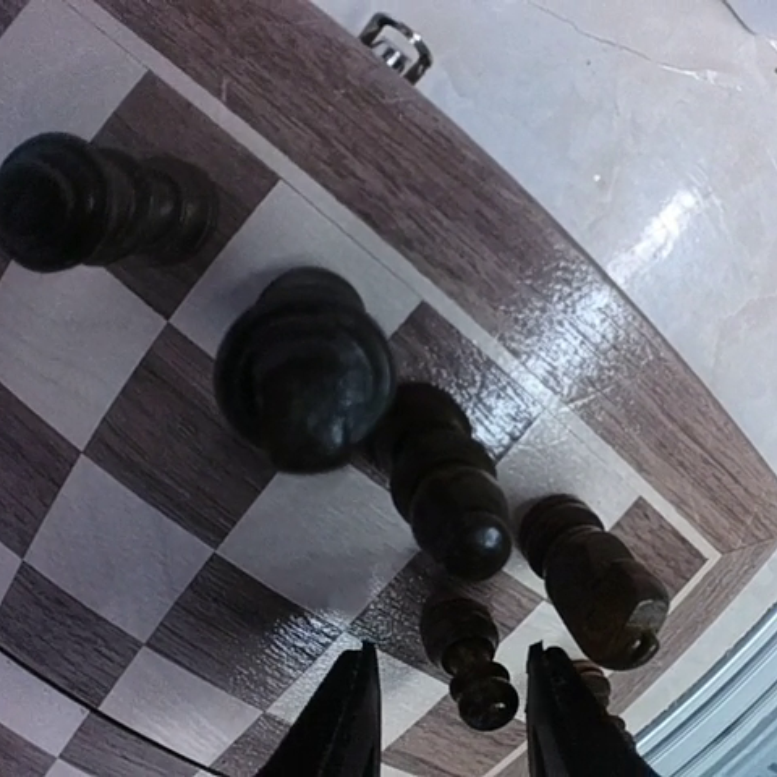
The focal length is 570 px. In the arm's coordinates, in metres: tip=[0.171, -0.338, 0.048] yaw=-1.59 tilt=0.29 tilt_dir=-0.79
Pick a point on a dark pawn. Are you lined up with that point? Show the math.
Dark pawn: pixel (471, 661)
Spot straight below the gripper: (452, 672)
Offset right in the image ≈ 0.004 m
Offset up in the image ≈ 0.000 m
Image right, in the arm's axes = (cos(yaw), sin(yaw)) = (cos(-1.59), sin(-1.59)) = (-0.019, -1.000)
Image up, in the arm's axes = (-sin(yaw), cos(yaw)) = (1.000, -0.019)
Move = offset right × image right + offset up × image up = 0.004 × (-0.019, -1.000) + 0.000 × (1.000, -0.019) = (0.000, -0.004) m
Goal = tip + move = (0.171, -0.338) + (0.000, -0.004) = (0.171, -0.342) m
Distance to move = √(0.000² + (-0.004)²) = 0.004 m
Lined up (within 0.02 m)? 0.004 < 0.02, so yes
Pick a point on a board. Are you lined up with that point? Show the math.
Board: pixel (460, 211)
Spot straight below the gripper: (452, 672)
Offset right in the image ≈ 0.007 m
Offset up in the image ≈ 0.078 m
Image right, in the arm's axes = (cos(yaw), sin(yaw)) = (cos(-1.59), sin(-1.59)) = (-0.019, -1.000)
Image up, in the arm's axes = (-sin(yaw), cos(yaw)) = (1.000, -0.019)
Move = offset right × image right + offset up × image up = 0.007 × (-0.019, -1.000) + 0.078 × (1.000, -0.019) = (0.078, -0.008) m
Goal = tip + move = (0.171, -0.338) + (0.078, -0.008) = (0.249, -0.346) m
Distance to move = √(0.078² + (-0.008)²) = 0.078 m
Lined up (within 0.02 m)? 0.078 ≥ 0.02, so no
